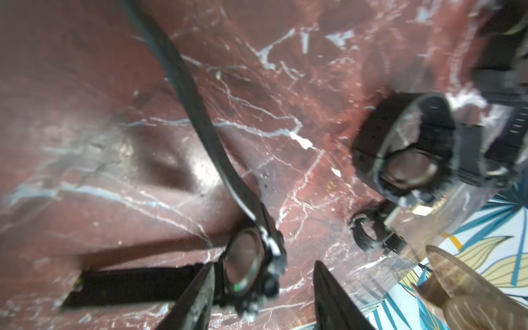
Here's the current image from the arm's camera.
fingertip distance (the black watch at (245,266))	2.0 cm
